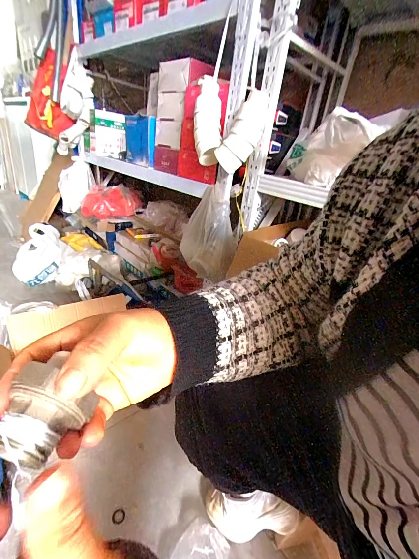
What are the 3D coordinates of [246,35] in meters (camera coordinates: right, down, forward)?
(0.101, -0.674, 0.758)

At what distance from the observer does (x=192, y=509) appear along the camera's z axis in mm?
593

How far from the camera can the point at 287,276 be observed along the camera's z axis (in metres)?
0.308

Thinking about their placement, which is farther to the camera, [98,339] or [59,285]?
[59,285]

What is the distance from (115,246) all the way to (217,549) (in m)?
1.234

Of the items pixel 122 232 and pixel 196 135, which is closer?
pixel 196 135

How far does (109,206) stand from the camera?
1.439 m

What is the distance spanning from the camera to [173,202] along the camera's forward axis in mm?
1488

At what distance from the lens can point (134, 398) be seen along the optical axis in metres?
0.214

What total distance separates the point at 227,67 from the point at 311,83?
1.344 ft

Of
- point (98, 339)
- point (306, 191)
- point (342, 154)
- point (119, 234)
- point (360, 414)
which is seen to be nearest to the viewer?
point (98, 339)

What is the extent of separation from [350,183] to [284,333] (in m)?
0.163

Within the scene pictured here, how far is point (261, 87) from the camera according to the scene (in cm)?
75.5

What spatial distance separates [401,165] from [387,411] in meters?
0.167

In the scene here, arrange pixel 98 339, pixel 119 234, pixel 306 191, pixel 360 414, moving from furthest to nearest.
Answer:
pixel 119 234 → pixel 306 191 → pixel 360 414 → pixel 98 339

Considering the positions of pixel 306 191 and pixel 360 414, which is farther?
pixel 306 191

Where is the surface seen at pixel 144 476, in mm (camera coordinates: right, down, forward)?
(-150, 456, 635)

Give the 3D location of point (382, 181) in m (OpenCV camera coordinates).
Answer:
(0.125, -0.071, 0.199)

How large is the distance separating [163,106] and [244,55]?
0.360 m

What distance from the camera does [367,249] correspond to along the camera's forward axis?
213 mm

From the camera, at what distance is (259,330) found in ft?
0.913

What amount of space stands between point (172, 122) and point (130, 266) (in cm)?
66.5

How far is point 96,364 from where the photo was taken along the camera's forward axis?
15.4 centimetres
